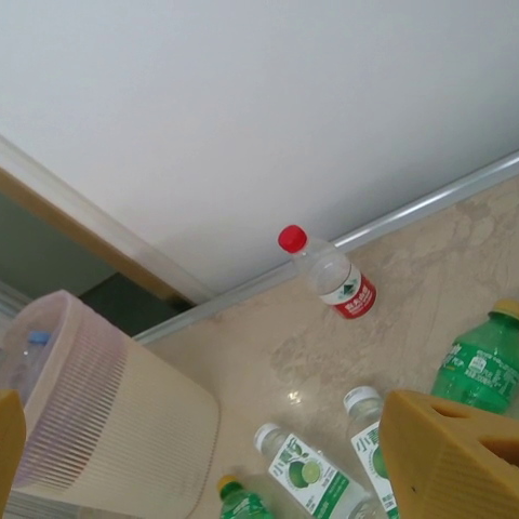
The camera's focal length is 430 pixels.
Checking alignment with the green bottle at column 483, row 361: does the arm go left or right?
Right
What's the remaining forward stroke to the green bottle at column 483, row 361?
9.2 inches
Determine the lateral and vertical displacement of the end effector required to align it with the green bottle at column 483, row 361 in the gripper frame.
Right by 10.0 inches, down by 7.3 inches
